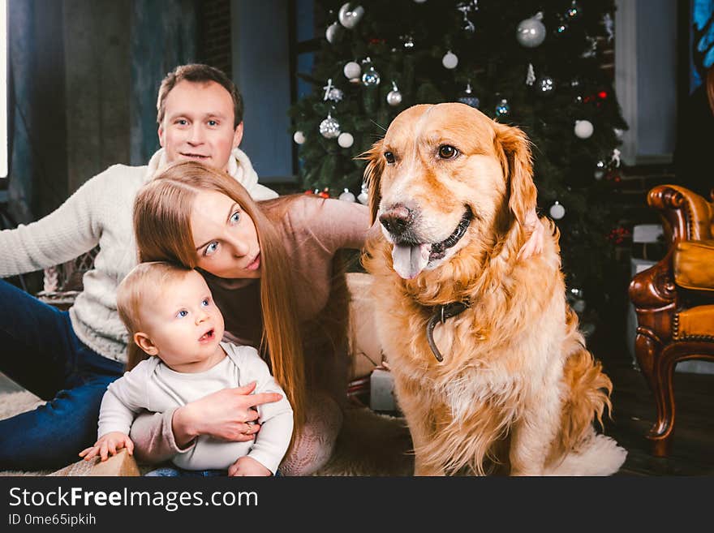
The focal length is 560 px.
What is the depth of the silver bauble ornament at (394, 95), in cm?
147.9
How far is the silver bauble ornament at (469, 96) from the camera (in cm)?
142.4
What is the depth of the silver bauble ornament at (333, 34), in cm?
218.0
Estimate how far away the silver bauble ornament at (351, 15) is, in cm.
195.6
